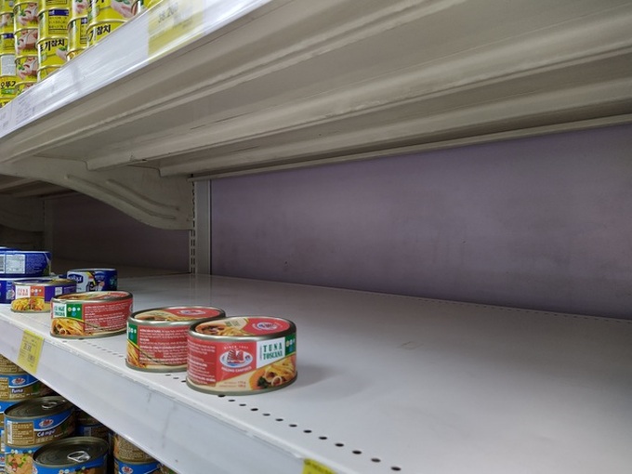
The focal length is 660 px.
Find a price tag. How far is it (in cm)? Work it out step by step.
Position in the image: (30, 351)
Edge pixels: (27, 371), (32, 333)
Apparent size = √((32 − 27)² + (371 − 333)²) = 38 px
Physical size ≈ 4.2 cm
Distance from the camera = focal length × physical size ÷ apparent size = 660 × 4.2 ÷ 38 = 72.9 cm
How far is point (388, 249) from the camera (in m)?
0.941
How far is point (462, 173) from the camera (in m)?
0.855
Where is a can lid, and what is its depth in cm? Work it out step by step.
Position in the image: (244, 327)
Edge pixels: (190, 328), (296, 326)
Apparent size = √((296 − 190)² + (328 − 326)²) = 106 px
Physical size ≈ 8.8 cm
Distance from the camera = focal length × physical size ÷ apparent size = 660 × 8.8 ÷ 106 = 54.8 cm
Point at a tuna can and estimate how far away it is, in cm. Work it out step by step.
Position in the image: (242, 355)
Edge pixels: (188, 360), (296, 349)
Apparent size = √((296 − 188)² + (360 − 349)²) = 109 px
Physical size ≈ 8.4 cm
Distance from the camera = focal length × physical size ÷ apparent size = 660 × 8.4 ÷ 109 = 50.9 cm
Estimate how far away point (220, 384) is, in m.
0.507
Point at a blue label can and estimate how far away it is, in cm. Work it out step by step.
Position in the image: (94, 279)
Edge pixels: (66, 277), (117, 281)
Apparent size = √((117 − 66)² + (281 − 277)²) = 51 px
Physical size ≈ 7.2 cm
Distance from the camera = focal length × physical size ÷ apparent size = 660 × 7.2 ÷ 51 = 93.2 cm
